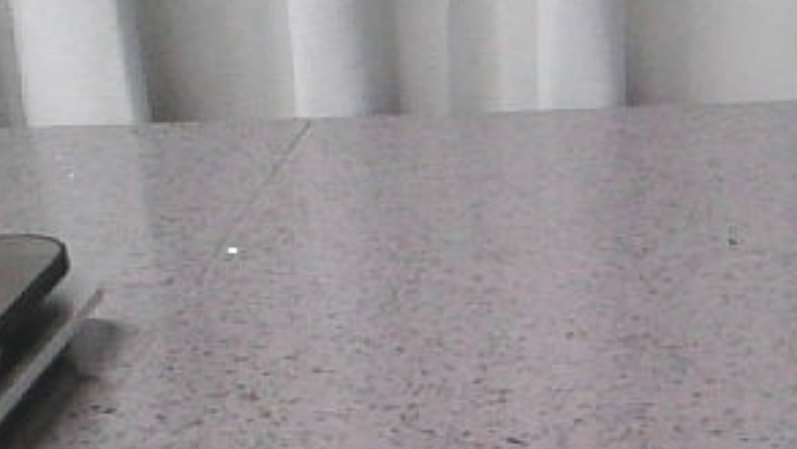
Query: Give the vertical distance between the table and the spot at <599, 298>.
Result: Around 0.0 in.
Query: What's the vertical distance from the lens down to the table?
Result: Around 7.4 in.
